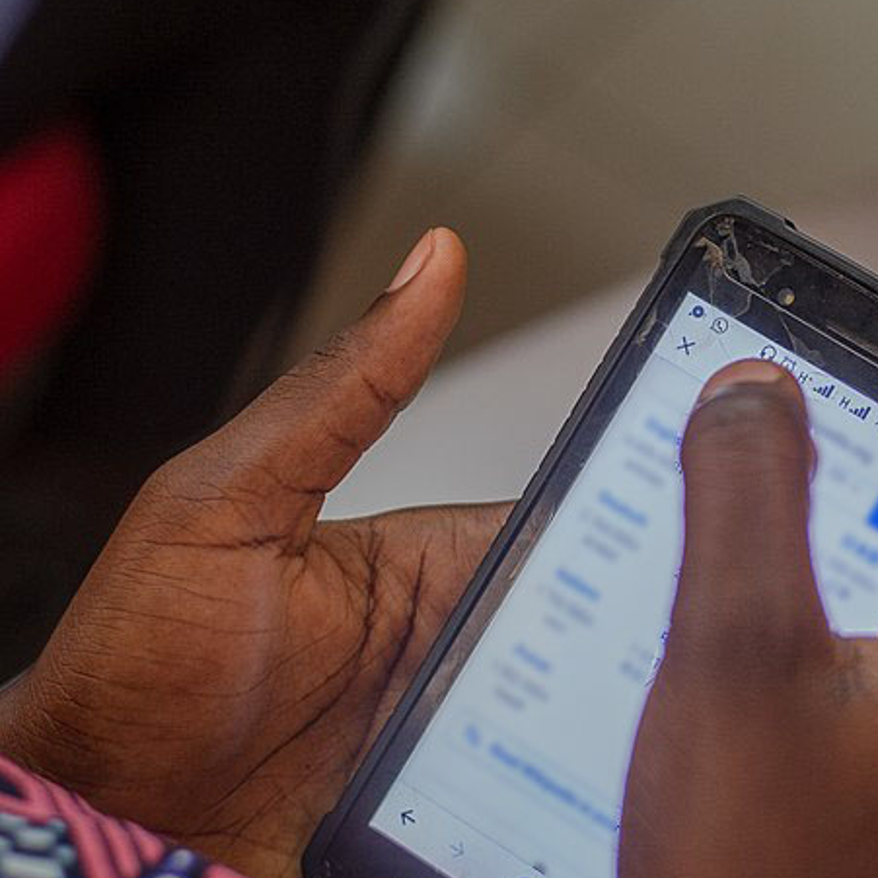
Check whether the width of the phone screen at pixel 612,629 is under 8 cm. Format: JSON
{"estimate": true}
What's the length of the vector from the black phone case at pixel 534,489 to the smartphone at pixel 604,594? I need it in cm. Format: JSON
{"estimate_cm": 2.4}
What distance is the smartphone from the camera at? I need it in cm. Format: JSON
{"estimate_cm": 51.1}
